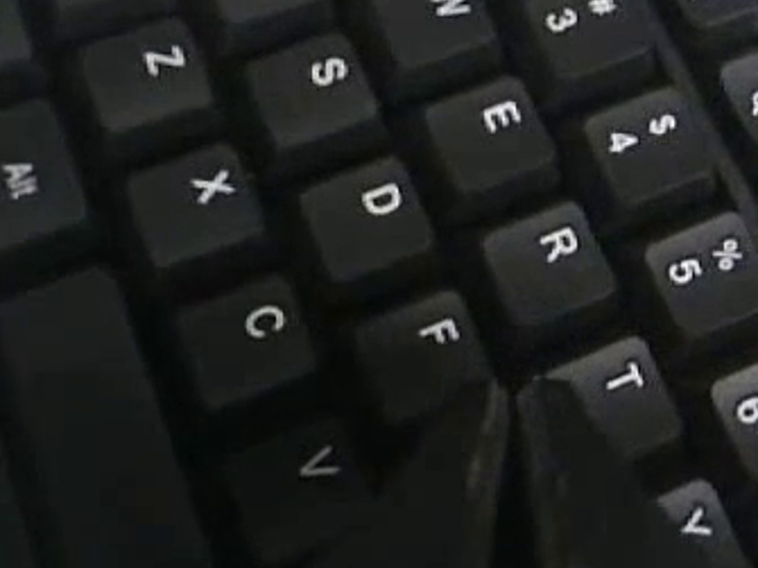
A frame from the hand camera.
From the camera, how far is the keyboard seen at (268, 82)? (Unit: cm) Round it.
15
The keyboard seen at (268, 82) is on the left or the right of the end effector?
left
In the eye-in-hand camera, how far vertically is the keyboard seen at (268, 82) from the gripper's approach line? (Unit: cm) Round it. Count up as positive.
+4
